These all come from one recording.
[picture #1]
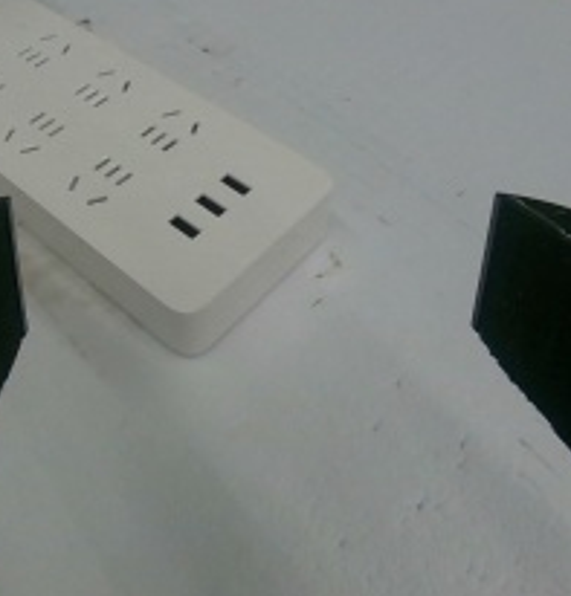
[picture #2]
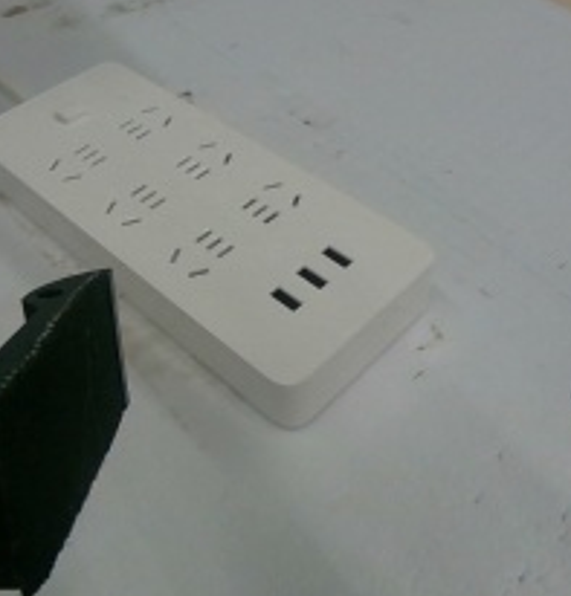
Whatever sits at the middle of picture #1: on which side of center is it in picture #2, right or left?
right
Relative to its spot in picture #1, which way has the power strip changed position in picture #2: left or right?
right
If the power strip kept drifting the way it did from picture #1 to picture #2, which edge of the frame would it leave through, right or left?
right
